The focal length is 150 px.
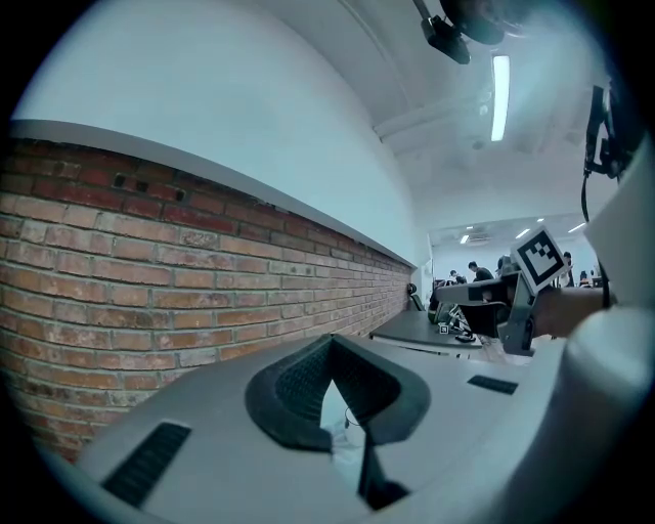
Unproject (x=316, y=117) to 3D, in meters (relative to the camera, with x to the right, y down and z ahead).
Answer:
(-0.052, -0.719, 0.606)

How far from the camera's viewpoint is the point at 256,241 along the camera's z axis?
516 mm

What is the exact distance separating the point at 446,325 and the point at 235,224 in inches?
56.77

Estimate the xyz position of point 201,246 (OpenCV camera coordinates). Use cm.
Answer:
(-36.4, -4.2, 37.4)

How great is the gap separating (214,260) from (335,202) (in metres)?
0.523

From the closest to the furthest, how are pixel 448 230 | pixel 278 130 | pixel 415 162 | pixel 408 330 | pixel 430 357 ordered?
pixel 430 357, pixel 278 130, pixel 408 330, pixel 415 162, pixel 448 230

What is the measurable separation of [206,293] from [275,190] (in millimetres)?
371

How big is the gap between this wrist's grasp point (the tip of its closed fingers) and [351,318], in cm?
90.7

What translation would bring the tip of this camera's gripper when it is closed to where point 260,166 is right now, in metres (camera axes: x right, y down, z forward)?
(-0.202, -0.329, 0.279)

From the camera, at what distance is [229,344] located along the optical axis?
0.406 meters

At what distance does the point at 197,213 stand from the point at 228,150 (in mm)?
201

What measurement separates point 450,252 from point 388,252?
5130 millimetres

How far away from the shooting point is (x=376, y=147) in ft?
4.223

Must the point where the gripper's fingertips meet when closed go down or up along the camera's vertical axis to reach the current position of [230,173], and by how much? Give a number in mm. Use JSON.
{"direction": "up", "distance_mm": 287}

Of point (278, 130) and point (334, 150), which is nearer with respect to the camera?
point (278, 130)

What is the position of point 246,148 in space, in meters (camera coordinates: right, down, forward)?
(-0.229, -0.318, 0.352)

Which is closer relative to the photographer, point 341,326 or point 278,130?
point 278,130

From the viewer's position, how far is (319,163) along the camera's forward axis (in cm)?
59.9

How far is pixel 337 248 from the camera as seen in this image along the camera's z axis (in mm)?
882

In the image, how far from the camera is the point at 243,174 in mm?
352

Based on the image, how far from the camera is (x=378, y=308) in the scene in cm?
128.9

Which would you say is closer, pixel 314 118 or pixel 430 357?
pixel 430 357

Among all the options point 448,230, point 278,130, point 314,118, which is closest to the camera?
point 278,130

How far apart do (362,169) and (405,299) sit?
1.946 meters

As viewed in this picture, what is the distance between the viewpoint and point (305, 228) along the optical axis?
701 mm

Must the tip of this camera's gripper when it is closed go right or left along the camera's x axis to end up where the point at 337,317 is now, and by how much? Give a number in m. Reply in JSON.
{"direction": "right", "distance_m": 0.049}

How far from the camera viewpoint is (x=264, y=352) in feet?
0.271
